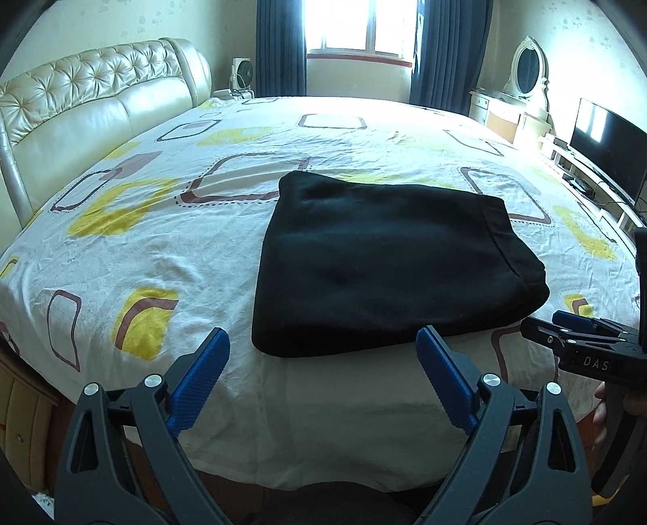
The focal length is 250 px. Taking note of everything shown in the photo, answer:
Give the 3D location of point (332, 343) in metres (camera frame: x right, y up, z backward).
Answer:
(0.006, -0.053, -0.153)

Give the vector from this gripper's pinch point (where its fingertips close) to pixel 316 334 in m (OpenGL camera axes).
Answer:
(-0.004, -0.010, -0.017)

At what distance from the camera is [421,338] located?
0.103 metres

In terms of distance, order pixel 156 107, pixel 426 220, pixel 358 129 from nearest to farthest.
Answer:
pixel 426 220 → pixel 358 129 → pixel 156 107

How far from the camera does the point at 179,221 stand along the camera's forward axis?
0.289 meters

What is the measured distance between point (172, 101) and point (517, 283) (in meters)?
1.521

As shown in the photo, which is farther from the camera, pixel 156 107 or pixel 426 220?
pixel 156 107

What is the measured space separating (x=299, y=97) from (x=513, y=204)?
128.3 cm

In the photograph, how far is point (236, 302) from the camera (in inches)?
7.70

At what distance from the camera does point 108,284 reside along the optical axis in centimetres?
20.5

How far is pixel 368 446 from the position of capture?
130mm

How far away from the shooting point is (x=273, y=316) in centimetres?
15.3

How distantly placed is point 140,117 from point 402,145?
1.085 metres

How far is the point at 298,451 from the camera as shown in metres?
0.131

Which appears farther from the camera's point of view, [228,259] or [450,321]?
[228,259]

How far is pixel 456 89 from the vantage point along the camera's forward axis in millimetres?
2246

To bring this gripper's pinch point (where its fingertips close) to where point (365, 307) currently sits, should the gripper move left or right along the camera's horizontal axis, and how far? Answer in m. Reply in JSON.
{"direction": "right", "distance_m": 0.028}

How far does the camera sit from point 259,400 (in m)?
0.144

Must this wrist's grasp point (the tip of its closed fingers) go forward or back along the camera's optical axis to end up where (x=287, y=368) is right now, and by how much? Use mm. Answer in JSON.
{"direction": "forward", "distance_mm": 28}

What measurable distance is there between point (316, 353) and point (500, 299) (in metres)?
0.149

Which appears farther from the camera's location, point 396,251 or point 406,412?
point 396,251

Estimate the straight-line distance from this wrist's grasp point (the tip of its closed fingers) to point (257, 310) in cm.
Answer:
5.3

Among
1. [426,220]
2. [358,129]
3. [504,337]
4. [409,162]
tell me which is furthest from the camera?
[358,129]

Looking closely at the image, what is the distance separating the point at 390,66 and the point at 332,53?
735 mm

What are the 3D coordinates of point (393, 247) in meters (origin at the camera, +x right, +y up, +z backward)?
(0.059, 0.011, -0.203)

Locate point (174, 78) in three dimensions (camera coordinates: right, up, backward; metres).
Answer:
(-0.833, 1.027, -0.928)

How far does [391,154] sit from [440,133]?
0.431 metres
